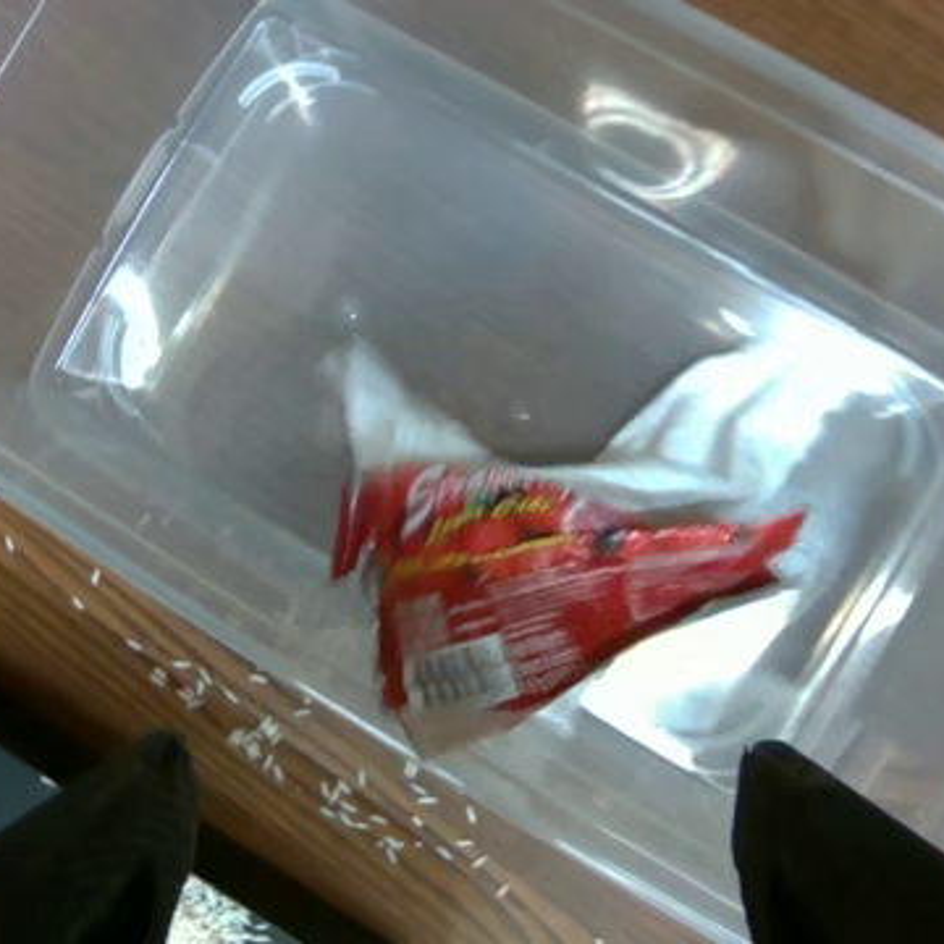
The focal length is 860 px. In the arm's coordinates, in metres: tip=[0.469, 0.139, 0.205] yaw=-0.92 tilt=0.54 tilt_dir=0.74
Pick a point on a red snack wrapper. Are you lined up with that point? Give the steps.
Red snack wrapper: pixel (494, 565)
Going straight down, the gripper lands at: (501, 619)
Gap right in the picture ≈ -0.001 m
Gap up in the picture ≈ 0.021 m
Picture right, in the arm's axes = (cos(yaw), sin(yaw)) = (cos(-0.92), sin(-0.92)) = (0.606, -0.796)
Picture up, in the arm's axes = (-sin(yaw), cos(yaw)) = (0.796, 0.606)
Move = gap right × picture right + gap up × picture up = -0.001 × (0.606, -0.796) + 0.021 × (0.796, 0.606) = (0.016, 0.014) m
New position = tip + move = (0.469, 0.139) + (0.016, 0.014) = (0.485, 0.153) m
Distance to move = √(0.016² + 0.014²) = 0.021 m
Lined up (within 0.02 m)? 0.021 ≥ 0.02, so no
